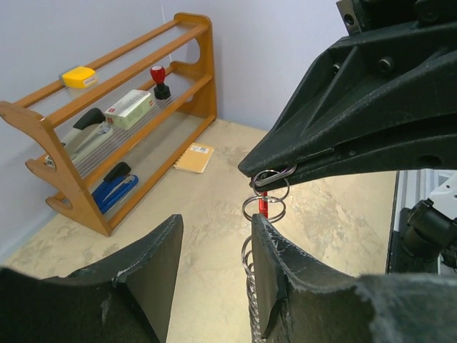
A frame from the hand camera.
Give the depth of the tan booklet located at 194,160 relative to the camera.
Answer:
about 30.0in
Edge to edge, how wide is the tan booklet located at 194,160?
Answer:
about 3.0in
